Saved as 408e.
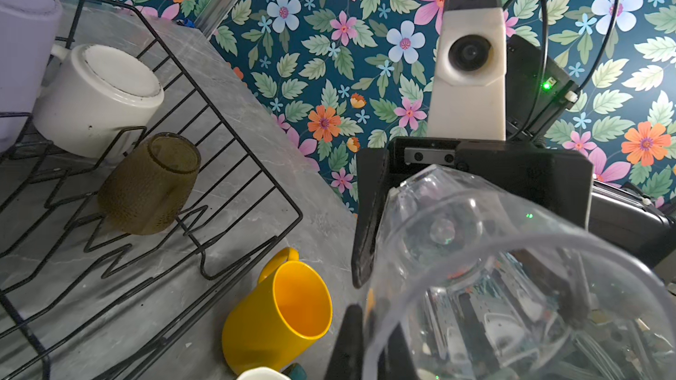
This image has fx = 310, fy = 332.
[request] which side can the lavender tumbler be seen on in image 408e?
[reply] left
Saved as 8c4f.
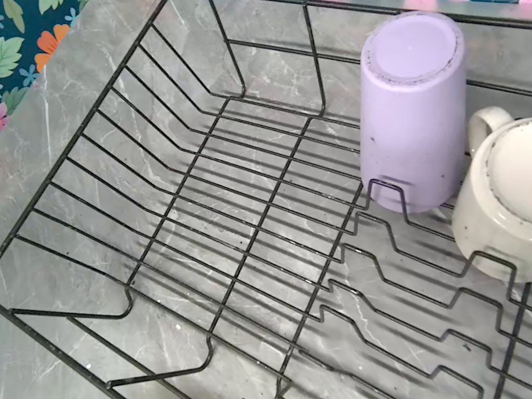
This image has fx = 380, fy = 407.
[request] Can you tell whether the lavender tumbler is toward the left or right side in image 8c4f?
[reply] right
